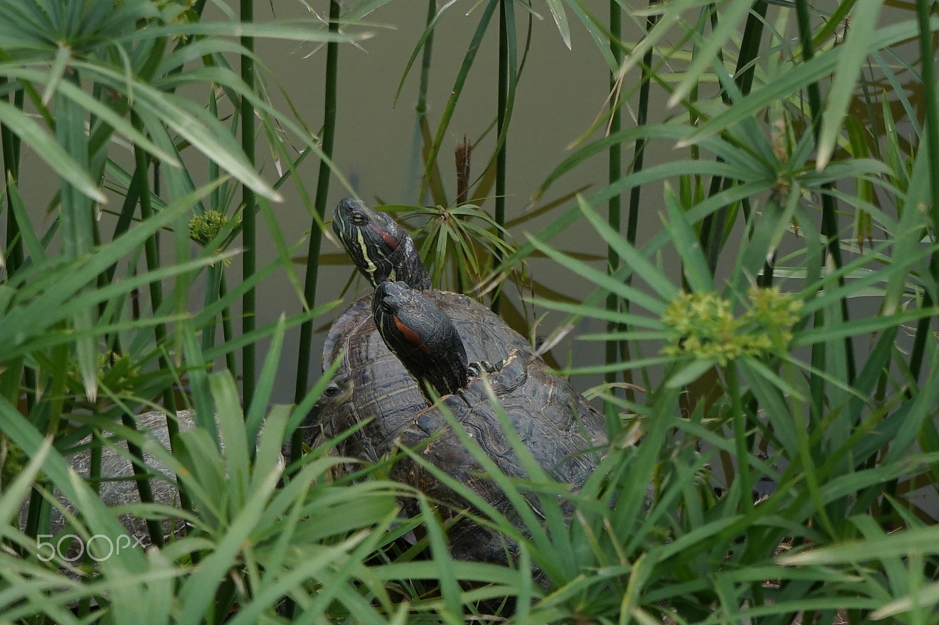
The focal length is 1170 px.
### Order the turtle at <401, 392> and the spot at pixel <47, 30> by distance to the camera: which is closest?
spot at pixel <47, 30>

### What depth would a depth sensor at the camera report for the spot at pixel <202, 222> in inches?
23.6

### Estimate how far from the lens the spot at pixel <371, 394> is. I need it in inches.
28.1

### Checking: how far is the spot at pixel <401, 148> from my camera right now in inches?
37.2

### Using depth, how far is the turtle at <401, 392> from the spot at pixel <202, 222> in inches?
6.9

